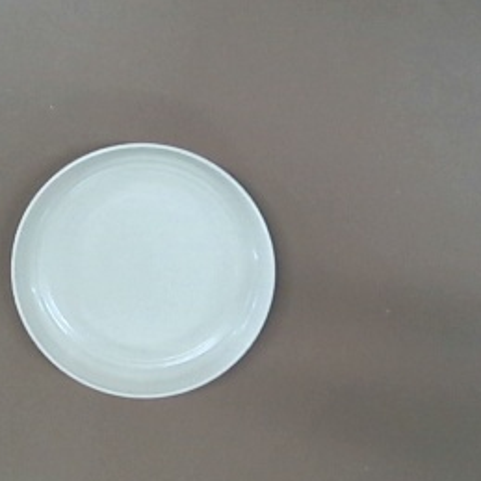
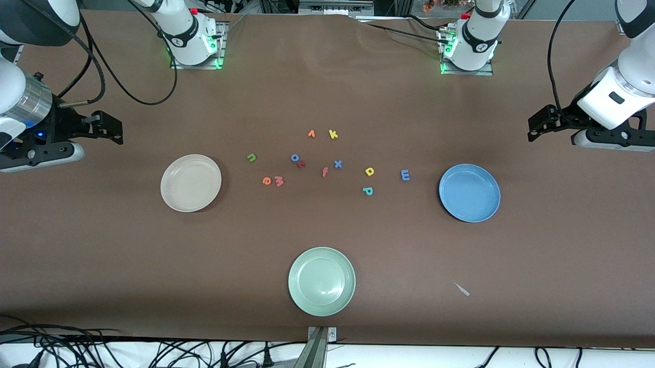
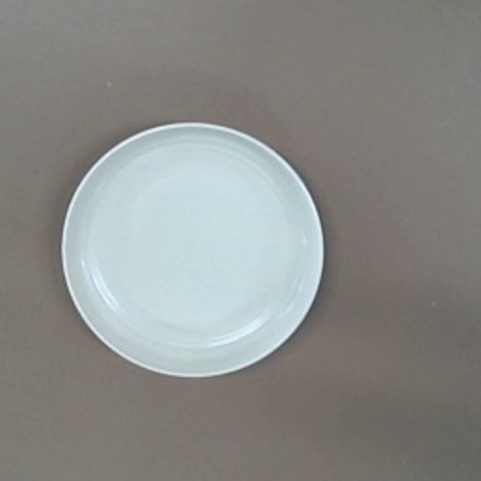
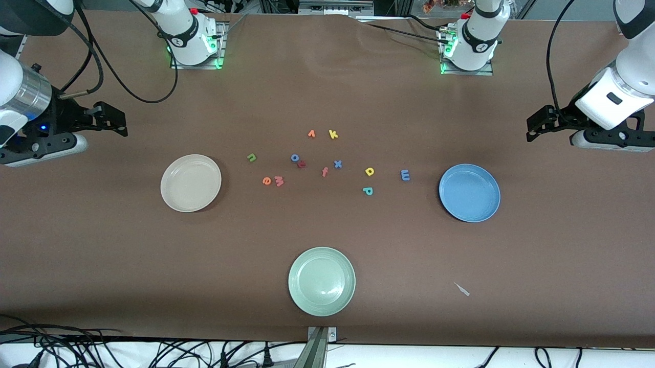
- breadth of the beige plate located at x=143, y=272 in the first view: 20.0 cm
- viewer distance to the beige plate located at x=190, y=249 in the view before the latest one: 56.6 cm
